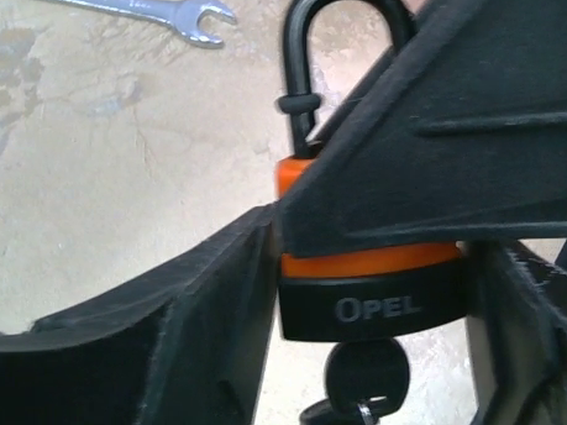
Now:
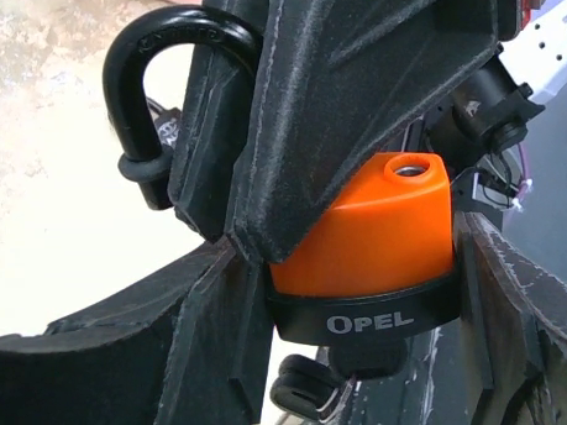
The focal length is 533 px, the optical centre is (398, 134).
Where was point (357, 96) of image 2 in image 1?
moved
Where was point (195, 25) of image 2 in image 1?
moved
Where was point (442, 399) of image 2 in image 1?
out of view
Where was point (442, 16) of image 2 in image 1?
moved
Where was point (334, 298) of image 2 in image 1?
moved
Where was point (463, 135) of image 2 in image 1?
out of view
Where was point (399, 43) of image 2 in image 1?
moved
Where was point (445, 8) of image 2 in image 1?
moved
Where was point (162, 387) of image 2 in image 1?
on the gripper
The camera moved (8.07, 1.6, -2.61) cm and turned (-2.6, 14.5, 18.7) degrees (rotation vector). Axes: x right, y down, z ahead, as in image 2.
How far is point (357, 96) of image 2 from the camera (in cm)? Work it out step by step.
Match in image 1: it moved, so can't triangulate
Depth by eye ~ 10.5 cm
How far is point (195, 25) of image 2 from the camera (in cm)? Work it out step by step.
Match in image 1: it moved, so can't triangulate
Depth by eye ~ 9.0 cm
